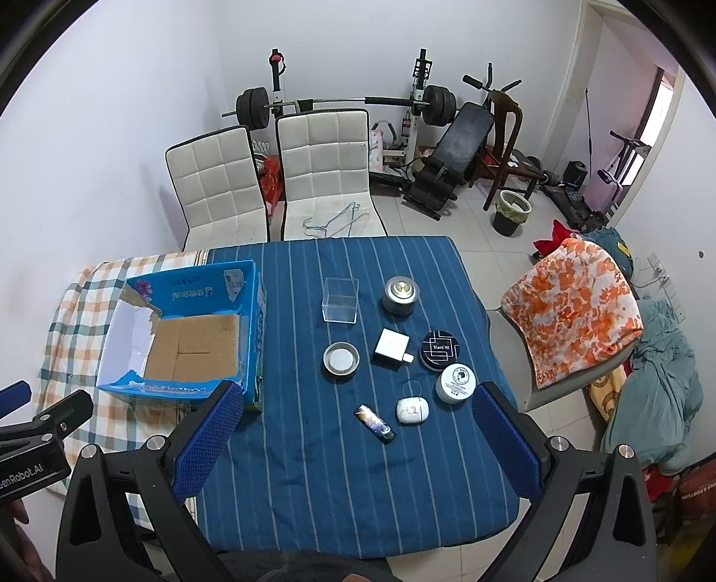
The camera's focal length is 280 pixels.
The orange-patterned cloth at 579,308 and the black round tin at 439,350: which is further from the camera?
The orange-patterned cloth.
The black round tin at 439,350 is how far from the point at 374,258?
0.267 m.
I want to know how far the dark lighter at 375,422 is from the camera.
0.432 m.
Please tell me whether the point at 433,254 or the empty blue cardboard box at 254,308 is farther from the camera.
The point at 433,254.
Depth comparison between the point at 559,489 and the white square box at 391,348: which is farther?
The white square box at 391,348.
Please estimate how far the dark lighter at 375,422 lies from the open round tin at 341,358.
0.130 m.
